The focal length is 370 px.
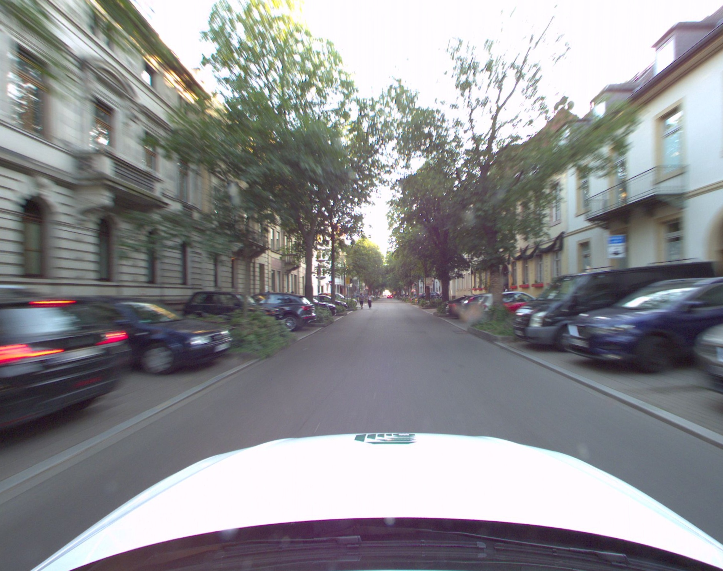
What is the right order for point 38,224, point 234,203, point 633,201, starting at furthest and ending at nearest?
point 633,201
point 38,224
point 234,203

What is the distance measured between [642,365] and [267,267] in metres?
27.8

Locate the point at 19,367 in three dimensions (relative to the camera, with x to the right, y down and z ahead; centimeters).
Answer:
(-341, 81, 388)

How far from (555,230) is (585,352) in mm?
16361

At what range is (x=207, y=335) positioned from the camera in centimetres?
775

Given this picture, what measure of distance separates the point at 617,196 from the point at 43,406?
19.8 m

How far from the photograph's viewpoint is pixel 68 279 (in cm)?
1189

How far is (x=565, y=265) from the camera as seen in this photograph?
65.5ft

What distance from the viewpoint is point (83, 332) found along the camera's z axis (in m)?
4.68

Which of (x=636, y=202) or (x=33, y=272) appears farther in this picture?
(x=636, y=202)

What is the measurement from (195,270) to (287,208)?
10.9 m

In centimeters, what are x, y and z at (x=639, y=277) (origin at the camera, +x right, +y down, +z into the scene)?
(683, -20, 870)

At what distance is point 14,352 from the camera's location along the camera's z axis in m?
3.87

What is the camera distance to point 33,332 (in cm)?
420

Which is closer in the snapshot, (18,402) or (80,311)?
(18,402)

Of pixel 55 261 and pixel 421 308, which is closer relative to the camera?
pixel 55 261

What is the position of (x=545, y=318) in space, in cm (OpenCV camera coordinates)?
(457, 81, 889)

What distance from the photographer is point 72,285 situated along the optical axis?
11967mm

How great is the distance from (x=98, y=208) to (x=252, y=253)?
1372 centimetres

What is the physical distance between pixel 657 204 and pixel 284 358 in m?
14.1

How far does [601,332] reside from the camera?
6451mm

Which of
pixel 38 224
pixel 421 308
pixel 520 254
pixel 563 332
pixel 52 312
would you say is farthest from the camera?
pixel 421 308

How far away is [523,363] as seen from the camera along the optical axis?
8.14 m
